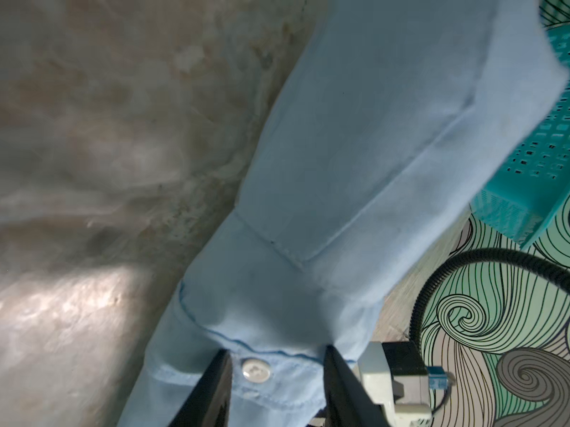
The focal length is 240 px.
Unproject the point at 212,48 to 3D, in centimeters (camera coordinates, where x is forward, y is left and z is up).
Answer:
(8.3, 2.5, 5.3)

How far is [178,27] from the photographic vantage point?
7.4cm

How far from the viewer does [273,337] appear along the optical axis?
0.090 metres

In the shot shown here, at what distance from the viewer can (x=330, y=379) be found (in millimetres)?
81

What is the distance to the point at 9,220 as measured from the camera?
64mm

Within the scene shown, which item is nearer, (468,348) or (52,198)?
(52,198)

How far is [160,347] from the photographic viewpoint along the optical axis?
9.2cm

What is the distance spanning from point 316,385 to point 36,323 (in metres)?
0.103

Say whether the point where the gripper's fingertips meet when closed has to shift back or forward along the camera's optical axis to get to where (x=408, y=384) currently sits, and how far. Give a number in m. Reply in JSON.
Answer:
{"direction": "forward", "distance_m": 0.078}

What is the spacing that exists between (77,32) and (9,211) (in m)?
0.049

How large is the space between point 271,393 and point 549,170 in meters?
0.366

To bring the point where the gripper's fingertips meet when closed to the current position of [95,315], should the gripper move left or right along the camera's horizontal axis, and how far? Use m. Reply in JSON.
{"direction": "left", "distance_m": 0.069}

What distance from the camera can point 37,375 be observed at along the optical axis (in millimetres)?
83

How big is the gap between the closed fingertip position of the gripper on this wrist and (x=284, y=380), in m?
0.010

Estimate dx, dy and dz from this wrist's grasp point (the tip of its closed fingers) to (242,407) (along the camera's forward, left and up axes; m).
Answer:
(0.004, 0.014, -0.022)

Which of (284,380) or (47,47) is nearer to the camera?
(47,47)

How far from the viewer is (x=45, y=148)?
0.064 meters

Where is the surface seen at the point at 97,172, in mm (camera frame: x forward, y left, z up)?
(74, 59, 12)

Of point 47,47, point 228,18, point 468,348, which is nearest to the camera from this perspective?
point 47,47

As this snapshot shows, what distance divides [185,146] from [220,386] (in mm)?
77

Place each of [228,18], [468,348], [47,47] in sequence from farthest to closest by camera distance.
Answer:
[468,348] → [228,18] → [47,47]

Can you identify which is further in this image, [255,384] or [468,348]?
[468,348]

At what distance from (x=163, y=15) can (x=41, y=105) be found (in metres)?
0.041

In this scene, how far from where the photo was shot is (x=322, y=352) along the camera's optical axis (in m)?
0.091

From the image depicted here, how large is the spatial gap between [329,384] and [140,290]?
81 mm

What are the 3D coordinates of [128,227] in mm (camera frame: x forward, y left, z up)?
(86, 57, -5)

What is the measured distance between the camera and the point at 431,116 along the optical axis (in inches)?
2.51
